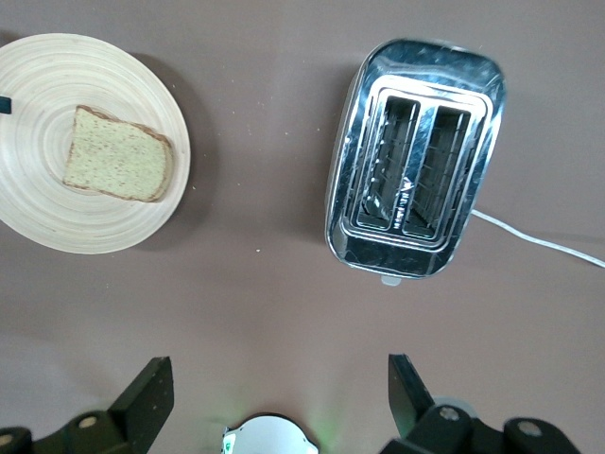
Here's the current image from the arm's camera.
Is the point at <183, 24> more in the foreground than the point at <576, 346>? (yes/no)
yes
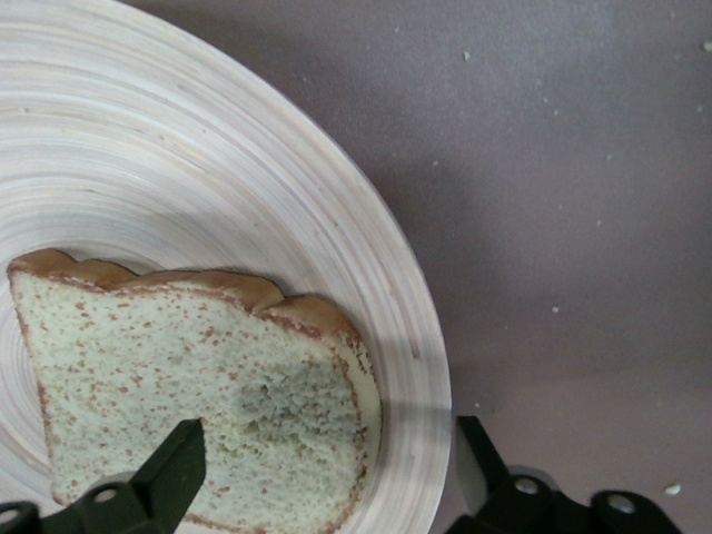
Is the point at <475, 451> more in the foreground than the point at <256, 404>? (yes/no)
yes
